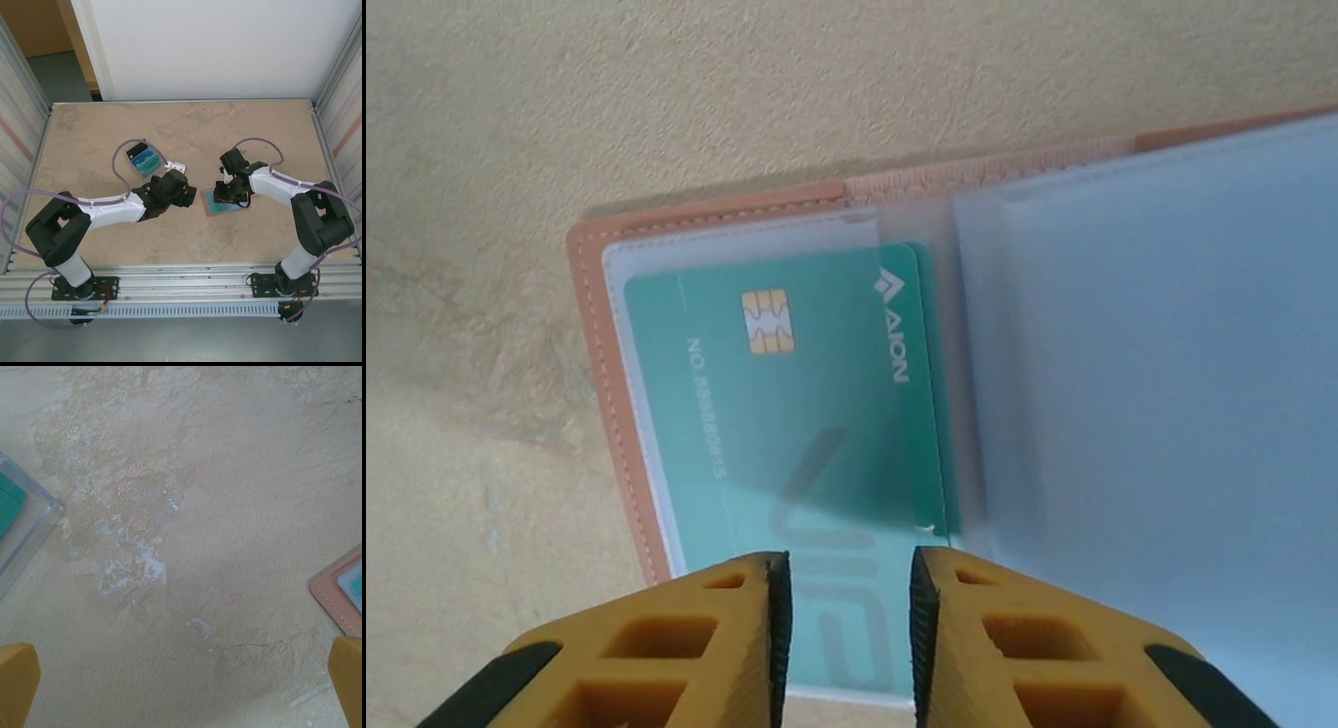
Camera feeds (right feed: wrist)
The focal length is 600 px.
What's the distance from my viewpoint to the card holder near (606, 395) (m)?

0.129 m.

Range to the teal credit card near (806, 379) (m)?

0.103 m.

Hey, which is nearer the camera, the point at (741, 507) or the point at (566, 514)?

The point at (741, 507).

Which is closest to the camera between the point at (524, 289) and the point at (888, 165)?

The point at (888, 165).

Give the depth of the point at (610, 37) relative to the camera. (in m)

0.108 m.

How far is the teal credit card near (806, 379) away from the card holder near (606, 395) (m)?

0.052 m.

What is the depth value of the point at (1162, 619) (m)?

0.106 m.

